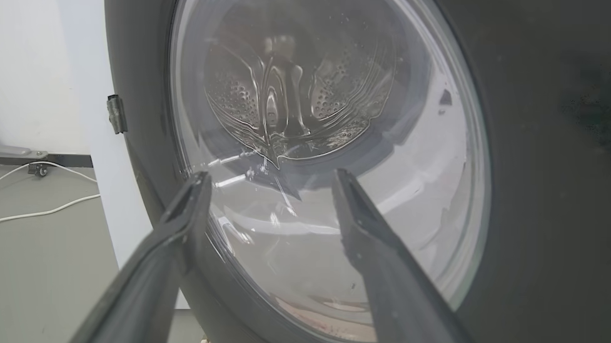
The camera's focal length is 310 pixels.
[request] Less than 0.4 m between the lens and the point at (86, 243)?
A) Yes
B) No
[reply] B) No
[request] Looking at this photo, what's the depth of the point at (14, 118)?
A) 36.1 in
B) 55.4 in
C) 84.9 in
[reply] A) 36.1 in
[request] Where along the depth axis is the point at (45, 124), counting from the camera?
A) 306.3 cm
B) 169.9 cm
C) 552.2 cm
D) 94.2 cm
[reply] D) 94.2 cm
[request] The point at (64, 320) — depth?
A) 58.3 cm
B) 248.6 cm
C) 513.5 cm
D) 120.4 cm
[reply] A) 58.3 cm
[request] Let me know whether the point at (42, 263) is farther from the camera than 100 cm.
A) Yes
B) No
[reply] B) No
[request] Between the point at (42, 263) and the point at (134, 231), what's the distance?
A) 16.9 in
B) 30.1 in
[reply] A) 16.9 in
